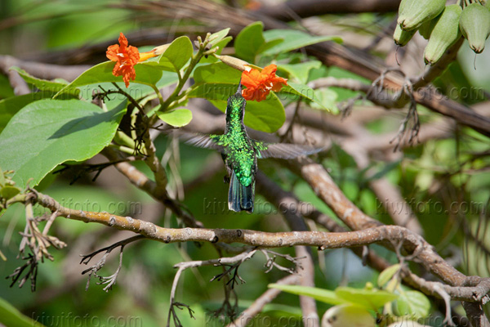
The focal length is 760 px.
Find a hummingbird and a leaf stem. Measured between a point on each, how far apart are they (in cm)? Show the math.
Hummingbird: pixel (242, 154), depth ≈ 52.7 cm
Leaf stem: pixel (184, 77), depth ≈ 48.7 cm
Offset in the image plane ≈ 6.1 cm
Depth offset = 52.7 - 48.7 = 4.0 cm
Straight-line distance = sqrt(offset in the image plane^2 + depth offset^2) = sqrt(6.1^2 + 4.0^2) = 7.3 cm
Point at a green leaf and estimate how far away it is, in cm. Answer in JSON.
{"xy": [107, 76], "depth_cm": 49.0}
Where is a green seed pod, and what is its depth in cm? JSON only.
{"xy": [443, 34], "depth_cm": 47.0}
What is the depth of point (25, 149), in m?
0.488
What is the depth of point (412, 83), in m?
0.593
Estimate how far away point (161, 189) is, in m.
0.547
